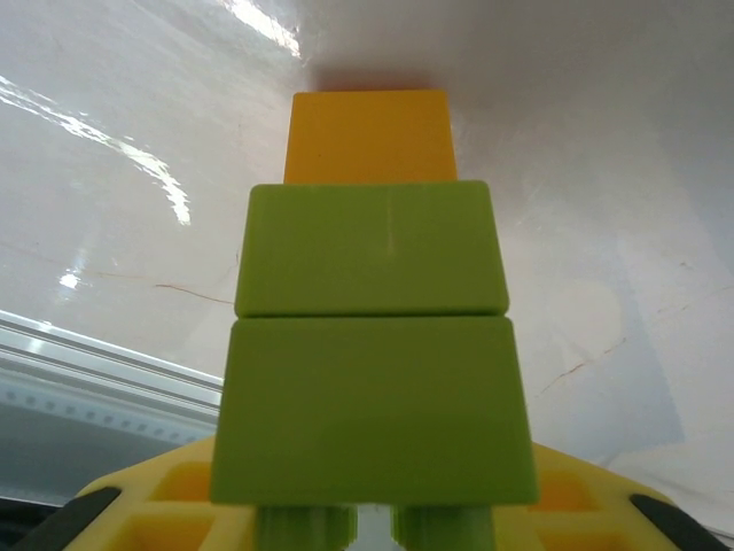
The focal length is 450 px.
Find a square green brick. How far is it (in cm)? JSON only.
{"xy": [408, 249], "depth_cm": 6.3}
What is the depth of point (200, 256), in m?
0.150
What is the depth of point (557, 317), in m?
0.164
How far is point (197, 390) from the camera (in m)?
0.246
